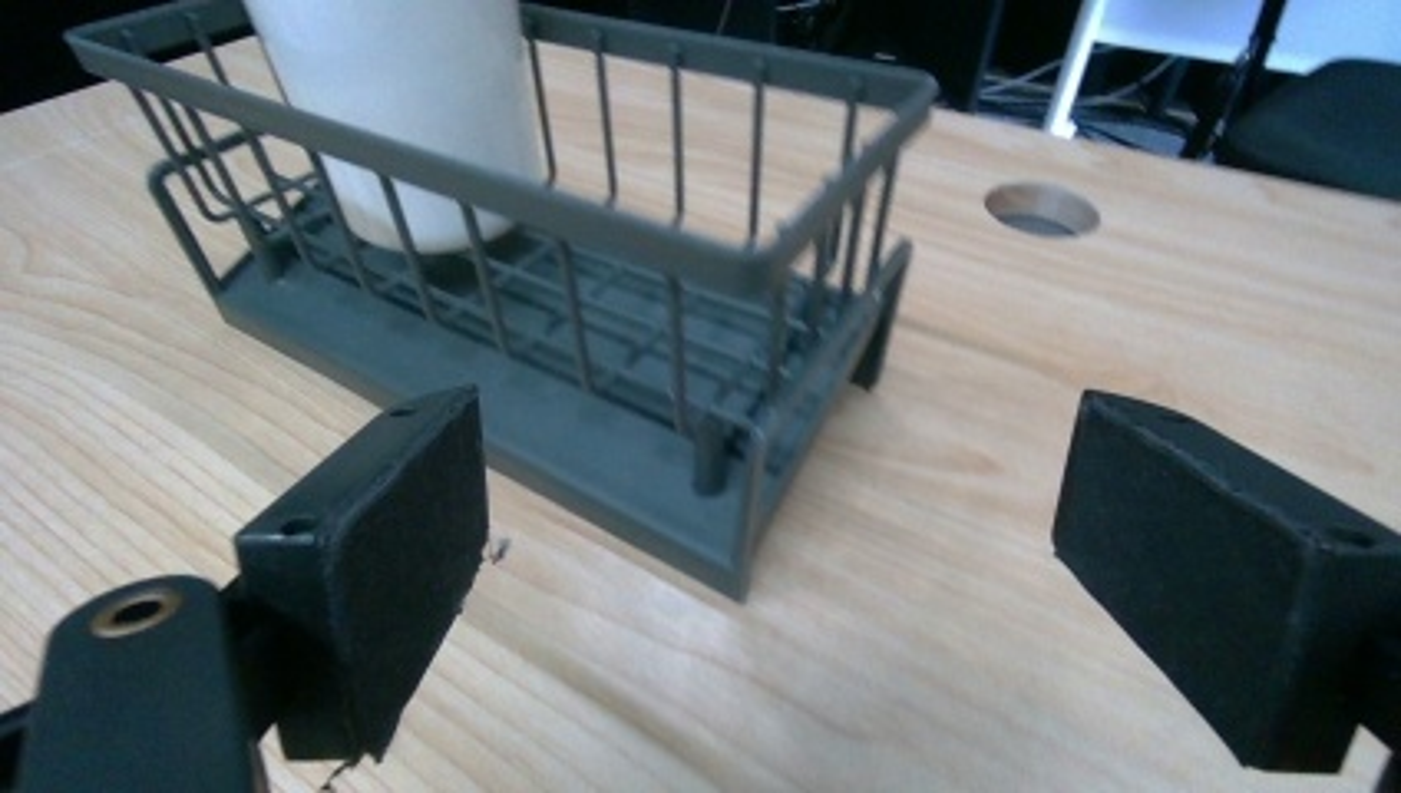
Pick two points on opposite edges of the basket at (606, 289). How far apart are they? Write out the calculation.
Actual size ≈ 24.7 cm
Edge pixels: (169, 223), (883, 343)
Apparent size = √((883 − 169)² + (343 − 223)²) = 724 px
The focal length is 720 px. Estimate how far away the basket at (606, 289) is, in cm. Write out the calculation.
Distance from the camera = focal length × actual size / apparent size = 720 × 24.7 / 724 = 24.6 cm
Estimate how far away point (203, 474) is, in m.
0.220
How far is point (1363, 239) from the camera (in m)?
0.302
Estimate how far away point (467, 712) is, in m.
0.167
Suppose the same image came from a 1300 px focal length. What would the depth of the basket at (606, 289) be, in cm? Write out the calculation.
Distance from the camera = focal length × actual size / apparent size = 1300 × 24.7 / 724 = 44.4 cm
